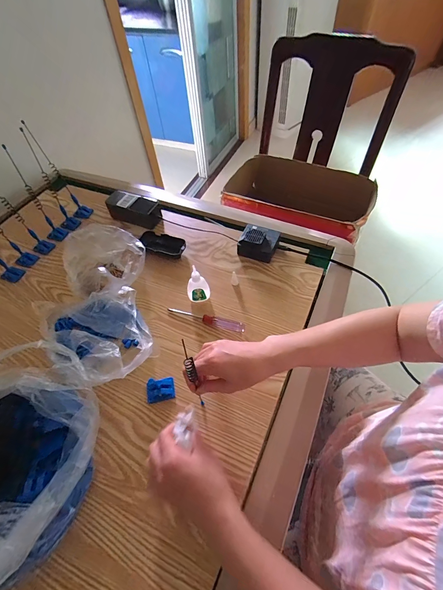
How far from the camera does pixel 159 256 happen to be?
656 millimetres

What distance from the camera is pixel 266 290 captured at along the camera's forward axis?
587 mm

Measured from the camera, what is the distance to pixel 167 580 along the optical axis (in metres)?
0.345

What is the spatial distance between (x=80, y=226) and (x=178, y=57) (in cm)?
193.9

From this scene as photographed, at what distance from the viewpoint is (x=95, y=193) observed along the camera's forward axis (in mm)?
814

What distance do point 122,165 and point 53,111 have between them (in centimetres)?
33.5

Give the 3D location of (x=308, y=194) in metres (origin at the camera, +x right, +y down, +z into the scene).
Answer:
(0.286, -0.330, 0.957)

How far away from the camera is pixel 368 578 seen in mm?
290

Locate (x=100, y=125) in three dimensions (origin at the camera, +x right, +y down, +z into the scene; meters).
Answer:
(-0.522, -0.728, 1.249)

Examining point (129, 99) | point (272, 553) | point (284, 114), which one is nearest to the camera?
point (272, 553)

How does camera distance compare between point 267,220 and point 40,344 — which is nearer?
point 40,344

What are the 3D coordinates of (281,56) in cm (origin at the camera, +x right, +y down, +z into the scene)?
(20.1, -79.7, 97.2)

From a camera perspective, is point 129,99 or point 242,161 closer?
point 129,99

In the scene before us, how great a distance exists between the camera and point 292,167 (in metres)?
0.909

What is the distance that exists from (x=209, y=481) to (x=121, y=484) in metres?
0.155

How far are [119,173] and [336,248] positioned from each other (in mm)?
1175

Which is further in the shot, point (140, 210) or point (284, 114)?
point (284, 114)

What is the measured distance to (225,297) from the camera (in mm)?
583

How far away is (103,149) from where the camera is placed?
1322mm

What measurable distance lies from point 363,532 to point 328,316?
1.642ft

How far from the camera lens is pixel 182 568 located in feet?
1.148

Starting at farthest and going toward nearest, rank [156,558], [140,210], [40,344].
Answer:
[140,210]
[40,344]
[156,558]

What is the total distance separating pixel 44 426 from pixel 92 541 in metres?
0.166
